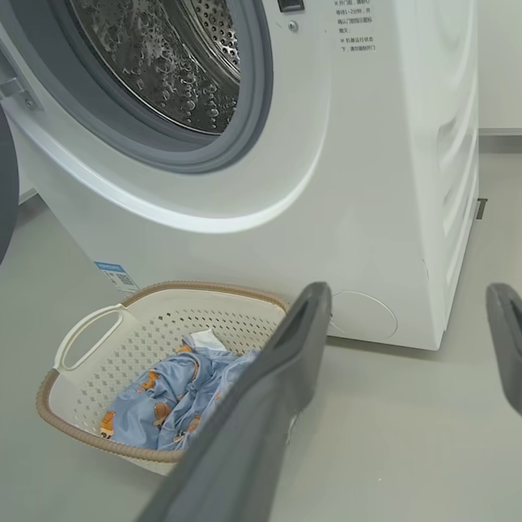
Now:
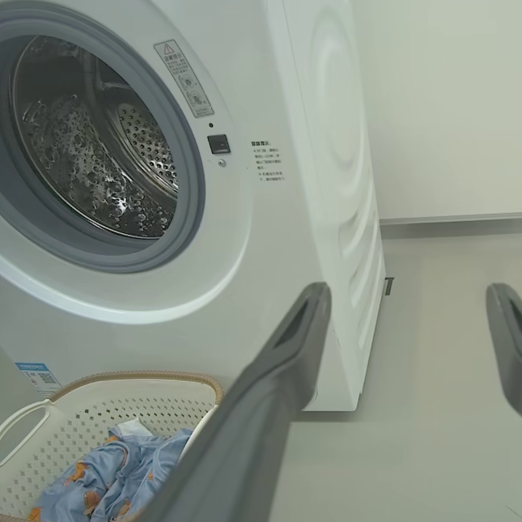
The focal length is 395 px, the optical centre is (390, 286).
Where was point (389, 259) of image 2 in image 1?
[484, 177]
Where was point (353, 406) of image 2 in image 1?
[436, 345]
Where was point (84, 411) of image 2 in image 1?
[158, 318]
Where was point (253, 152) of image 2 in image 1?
[335, 5]
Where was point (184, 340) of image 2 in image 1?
[254, 255]
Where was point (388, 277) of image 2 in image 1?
[481, 198]
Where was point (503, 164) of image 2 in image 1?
out of view
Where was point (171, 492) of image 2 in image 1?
on the gripper
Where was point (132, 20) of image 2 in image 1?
out of view
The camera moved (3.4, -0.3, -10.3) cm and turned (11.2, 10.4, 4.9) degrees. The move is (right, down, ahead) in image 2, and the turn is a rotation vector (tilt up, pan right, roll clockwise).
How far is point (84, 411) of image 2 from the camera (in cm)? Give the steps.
In image 1: (158, 318)
Lens distortion: too large to triangulate
Depth by eye ≈ 61.1 cm
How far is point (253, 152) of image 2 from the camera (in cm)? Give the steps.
In image 1: (335, 5)
Lens distortion: small
Without the rotation = (335, 5) rotated by (-11.2, -10.4, -4.9) degrees = (250, 107)
Parallax in y = 107 - 152 = -45 px
Pixels from centre = 107 - 286 = -179 px
Depth = (focal length · move down - pixels from centre · move ahead) / parallax = (395 · (-0.3) - (-179) · (-10.3)) / (-45) = (-118.5 - 1843.7) / (-45) = -1962.2 / (-45) = 43.6 cm
